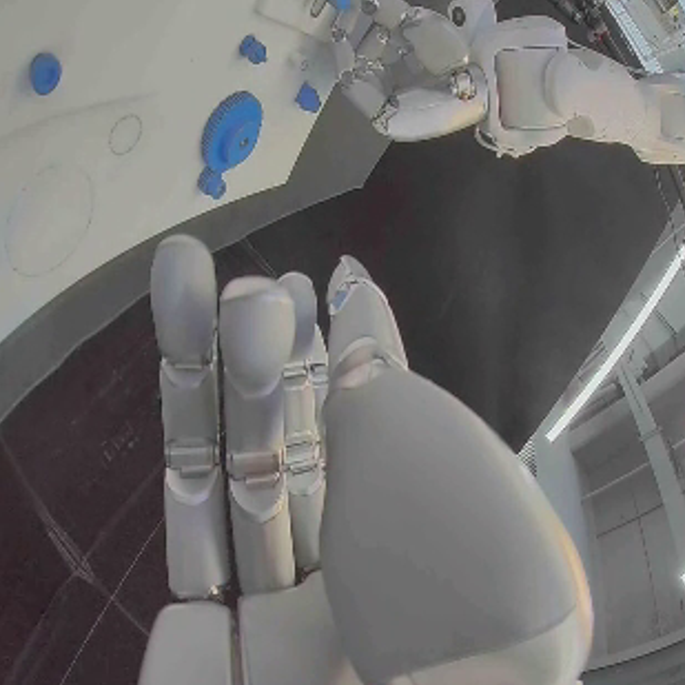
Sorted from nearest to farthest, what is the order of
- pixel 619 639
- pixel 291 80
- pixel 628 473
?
pixel 291 80, pixel 619 639, pixel 628 473

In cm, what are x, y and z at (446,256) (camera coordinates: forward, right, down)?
(102.0, 36.8, -25.6)

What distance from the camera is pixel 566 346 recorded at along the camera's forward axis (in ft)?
3.303

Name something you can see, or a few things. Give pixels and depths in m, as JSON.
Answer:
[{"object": "gear", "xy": [231, 129], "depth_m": 0.219}]

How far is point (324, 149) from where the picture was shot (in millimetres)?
444

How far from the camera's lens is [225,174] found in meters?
0.281

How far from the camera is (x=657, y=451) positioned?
4.328ft

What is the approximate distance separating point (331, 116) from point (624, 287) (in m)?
1.318

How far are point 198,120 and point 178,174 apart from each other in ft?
0.131

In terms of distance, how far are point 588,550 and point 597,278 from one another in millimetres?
2192

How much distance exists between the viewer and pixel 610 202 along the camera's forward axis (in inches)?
33.43

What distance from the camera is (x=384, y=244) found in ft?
3.450

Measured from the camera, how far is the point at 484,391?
1103mm

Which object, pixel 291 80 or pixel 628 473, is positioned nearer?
pixel 291 80

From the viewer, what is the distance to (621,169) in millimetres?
803

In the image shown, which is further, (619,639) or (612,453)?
(612,453)

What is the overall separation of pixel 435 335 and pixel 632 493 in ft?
8.315

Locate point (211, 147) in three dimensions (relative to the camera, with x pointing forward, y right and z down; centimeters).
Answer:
(21.8, -10.9, -12.7)
